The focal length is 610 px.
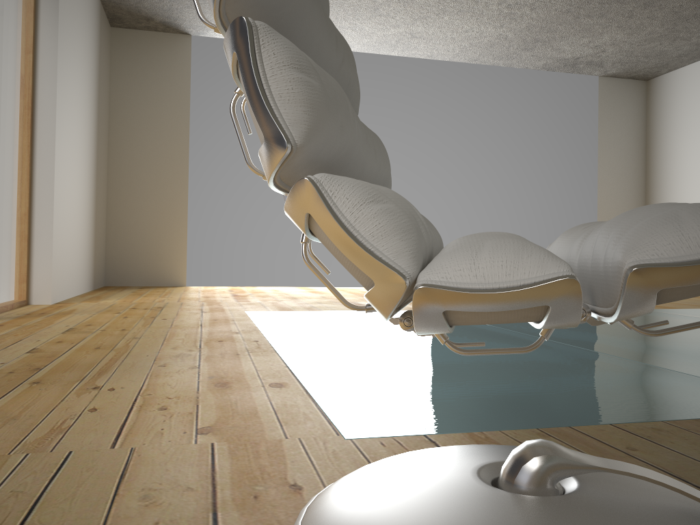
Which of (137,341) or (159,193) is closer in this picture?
(137,341)

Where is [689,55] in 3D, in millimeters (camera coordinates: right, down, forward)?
(3494, -1949, 6237)

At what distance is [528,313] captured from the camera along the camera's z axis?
476 mm

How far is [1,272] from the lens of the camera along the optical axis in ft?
10.4

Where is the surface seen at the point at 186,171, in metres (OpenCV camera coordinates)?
(-1.58, -0.71, 5.88)

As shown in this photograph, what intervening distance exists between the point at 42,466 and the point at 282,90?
738mm

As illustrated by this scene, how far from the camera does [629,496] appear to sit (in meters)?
0.67

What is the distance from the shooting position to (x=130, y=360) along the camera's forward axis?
1.81m

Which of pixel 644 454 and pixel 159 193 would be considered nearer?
pixel 644 454

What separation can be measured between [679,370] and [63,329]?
2278 mm

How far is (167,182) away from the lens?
19.1ft

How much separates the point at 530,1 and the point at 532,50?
4.13 ft

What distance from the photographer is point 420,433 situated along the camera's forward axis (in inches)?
43.8

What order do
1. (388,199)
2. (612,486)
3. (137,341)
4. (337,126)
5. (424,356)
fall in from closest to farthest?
(388,199)
(337,126)
(612,486)
(424,356)
(137,341)

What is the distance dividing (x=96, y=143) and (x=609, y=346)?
435cm

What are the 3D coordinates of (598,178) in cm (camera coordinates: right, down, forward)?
(287, -76, 699)

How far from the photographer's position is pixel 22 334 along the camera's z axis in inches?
91.6

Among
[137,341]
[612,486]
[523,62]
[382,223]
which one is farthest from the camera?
[523,62]

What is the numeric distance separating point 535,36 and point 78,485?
5877 mm

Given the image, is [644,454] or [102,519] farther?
[644,454]

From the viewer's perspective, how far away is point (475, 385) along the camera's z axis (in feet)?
5.04

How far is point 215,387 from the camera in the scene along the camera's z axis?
1.46 metres

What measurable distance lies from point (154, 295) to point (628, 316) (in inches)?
174
